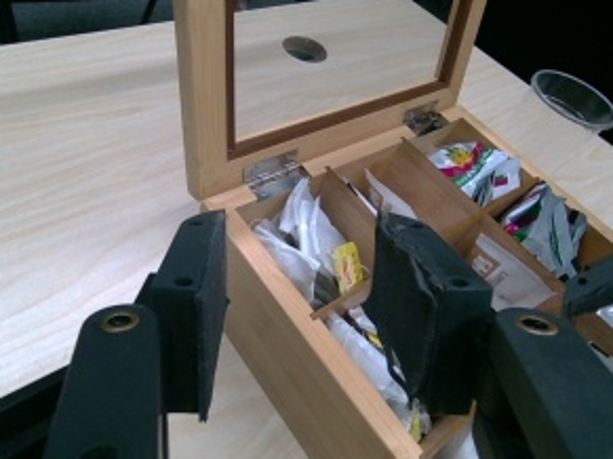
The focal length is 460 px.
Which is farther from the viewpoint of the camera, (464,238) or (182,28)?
(464,238)

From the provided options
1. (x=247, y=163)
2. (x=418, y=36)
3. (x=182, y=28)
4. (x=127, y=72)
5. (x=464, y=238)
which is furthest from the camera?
(x=127, y=72)

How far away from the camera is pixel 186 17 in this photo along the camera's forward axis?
0.178m

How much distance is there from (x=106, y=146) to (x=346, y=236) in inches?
7.58

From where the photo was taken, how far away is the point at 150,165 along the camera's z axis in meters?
0.328

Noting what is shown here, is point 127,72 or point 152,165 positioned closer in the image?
point 152,165

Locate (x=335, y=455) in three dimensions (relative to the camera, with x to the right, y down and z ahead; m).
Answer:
(0.013, 0.105, 0.215)

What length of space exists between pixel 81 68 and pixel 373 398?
35.2 centimetres

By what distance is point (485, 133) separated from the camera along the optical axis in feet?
1.122

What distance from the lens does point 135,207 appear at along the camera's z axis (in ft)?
0.989

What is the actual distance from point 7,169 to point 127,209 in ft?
0.280

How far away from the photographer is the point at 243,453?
0.231m

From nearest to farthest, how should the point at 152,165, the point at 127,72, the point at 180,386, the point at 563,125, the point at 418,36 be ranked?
1. the point at 180,386
2. the point at 418,36
3. the point at 152,165
4. the point at 563,125
5. the point at 127,72

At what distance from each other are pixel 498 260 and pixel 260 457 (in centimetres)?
17.2

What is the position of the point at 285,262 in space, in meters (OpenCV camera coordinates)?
(-0.011, 0.016, 0.221)

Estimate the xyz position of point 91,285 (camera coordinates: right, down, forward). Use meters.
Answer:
(-0.127, 0.033, 0.258)

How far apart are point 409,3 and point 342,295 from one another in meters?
0.194

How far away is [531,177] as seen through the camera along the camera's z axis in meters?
0.325

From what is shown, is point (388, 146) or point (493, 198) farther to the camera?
point (493, 198)

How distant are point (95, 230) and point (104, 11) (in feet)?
5.023

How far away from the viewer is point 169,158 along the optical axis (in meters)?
0.337

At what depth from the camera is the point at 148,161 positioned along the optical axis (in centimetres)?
33.0

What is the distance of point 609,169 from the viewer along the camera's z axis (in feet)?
1.668
